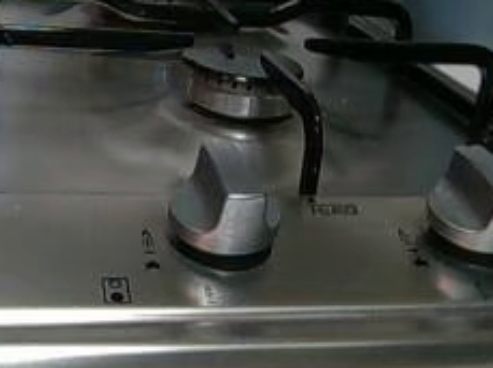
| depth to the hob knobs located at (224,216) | 0.23 m |
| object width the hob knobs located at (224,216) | 0.03 m |
